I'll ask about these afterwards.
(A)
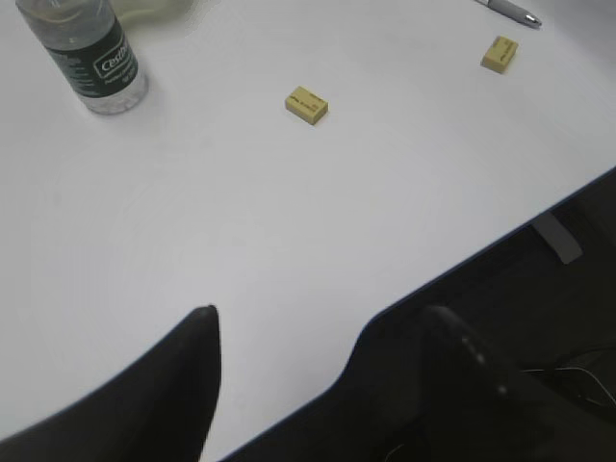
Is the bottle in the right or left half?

Left.

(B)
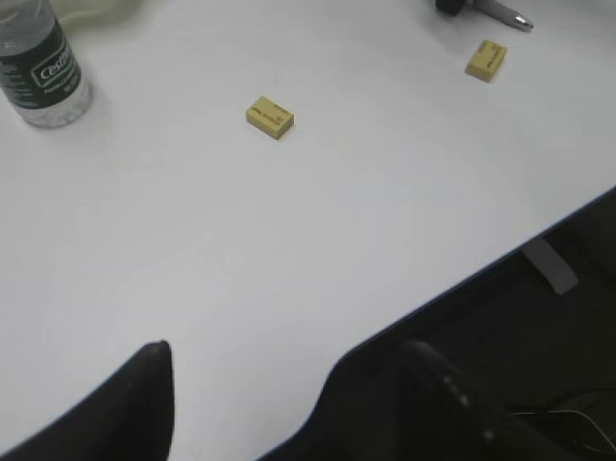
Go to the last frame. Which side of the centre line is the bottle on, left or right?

Left.

